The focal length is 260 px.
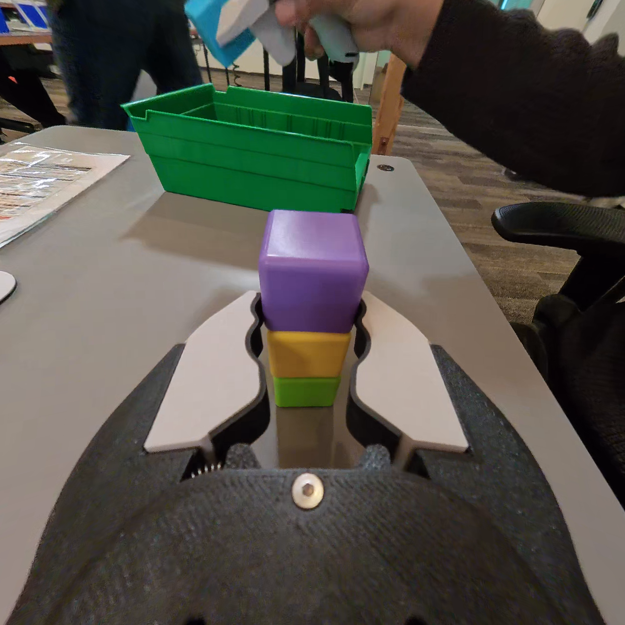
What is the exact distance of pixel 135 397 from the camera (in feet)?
0.24

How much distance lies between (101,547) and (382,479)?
0.05 meters

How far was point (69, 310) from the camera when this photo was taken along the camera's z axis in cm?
23.0

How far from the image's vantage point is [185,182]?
0.37 meters

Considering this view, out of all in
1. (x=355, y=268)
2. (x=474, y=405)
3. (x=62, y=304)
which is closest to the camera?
(x=474, y=405)

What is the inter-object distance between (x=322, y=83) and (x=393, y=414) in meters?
2.33

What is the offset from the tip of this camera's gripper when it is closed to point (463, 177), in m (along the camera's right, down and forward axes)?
(1.447, -1.280, 2.363)

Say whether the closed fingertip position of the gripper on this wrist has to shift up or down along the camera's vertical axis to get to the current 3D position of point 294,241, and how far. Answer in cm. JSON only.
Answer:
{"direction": "up", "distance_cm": 1.9}

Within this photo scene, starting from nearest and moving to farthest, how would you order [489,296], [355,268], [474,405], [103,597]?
[103,597], [474,405], [355,268], [489,296]

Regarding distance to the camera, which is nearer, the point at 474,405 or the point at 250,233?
the point at 474,405

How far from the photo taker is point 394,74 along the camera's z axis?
7.152ft

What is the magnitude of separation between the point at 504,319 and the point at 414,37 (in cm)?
29.7

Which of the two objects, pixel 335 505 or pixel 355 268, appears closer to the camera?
pixel 335 505

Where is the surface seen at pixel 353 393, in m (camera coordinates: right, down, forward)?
(0.011, 0.023, 0.074)

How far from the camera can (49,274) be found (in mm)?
257

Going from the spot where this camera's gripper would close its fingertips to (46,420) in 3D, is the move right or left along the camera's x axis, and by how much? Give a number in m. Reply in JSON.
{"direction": "left", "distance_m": 0.170}

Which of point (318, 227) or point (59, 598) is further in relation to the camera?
point (318, 227)

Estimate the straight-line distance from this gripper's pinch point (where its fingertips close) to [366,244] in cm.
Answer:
21.9

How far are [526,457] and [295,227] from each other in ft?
0.33

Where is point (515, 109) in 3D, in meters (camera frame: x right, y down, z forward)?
(0.208, -0.207, 0.268)

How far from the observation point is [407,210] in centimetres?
40.8

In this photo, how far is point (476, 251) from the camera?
1649mm

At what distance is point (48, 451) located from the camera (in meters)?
0.16

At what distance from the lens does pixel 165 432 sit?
0.06 metres

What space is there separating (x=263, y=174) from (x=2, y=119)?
3329 millimetres

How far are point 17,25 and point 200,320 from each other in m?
2.85

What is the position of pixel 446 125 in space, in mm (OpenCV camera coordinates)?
(155, -216, 304)
